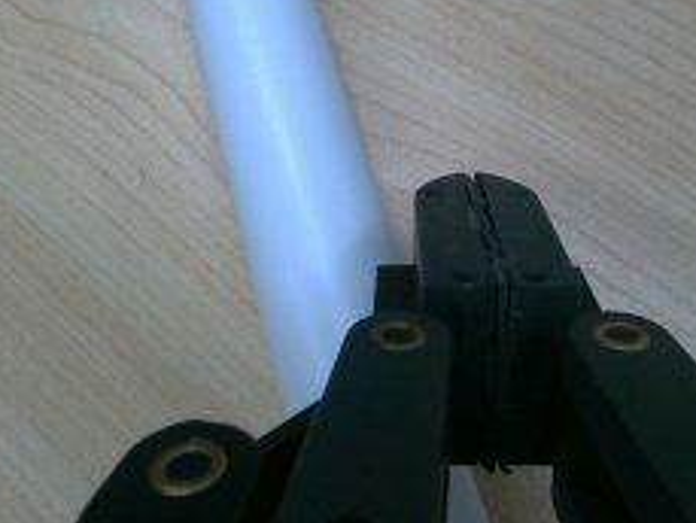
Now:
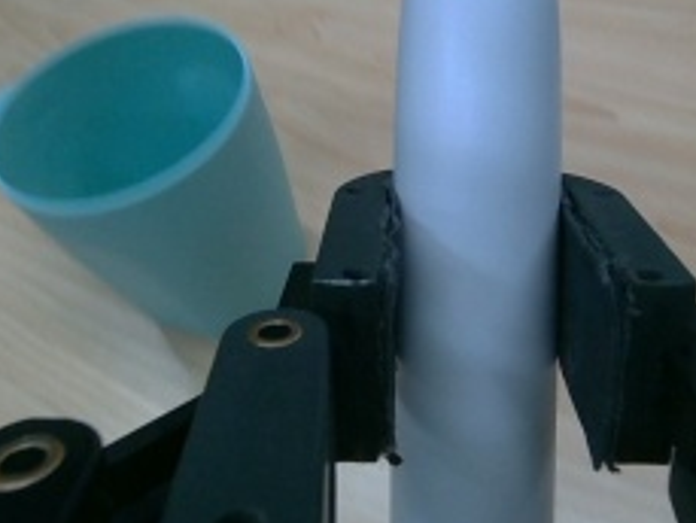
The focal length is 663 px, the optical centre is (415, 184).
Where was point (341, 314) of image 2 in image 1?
on the gripper
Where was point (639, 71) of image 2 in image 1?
out of view
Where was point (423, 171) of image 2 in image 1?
moved
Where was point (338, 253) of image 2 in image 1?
on the gripper
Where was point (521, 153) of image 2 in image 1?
moved
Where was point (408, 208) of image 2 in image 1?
moved
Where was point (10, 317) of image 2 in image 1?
out of view
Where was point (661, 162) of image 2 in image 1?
out of view
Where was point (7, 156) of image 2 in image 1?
out of view
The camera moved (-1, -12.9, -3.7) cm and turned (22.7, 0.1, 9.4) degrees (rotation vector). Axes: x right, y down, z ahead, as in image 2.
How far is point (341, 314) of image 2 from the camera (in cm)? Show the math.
In image 1: it moves with the camera, so can't triangulate
Depth ~ 7.3 cm
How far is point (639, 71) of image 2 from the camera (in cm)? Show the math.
In image 1: out of view, so can't triangulate
Depth ~ 33.2 cm
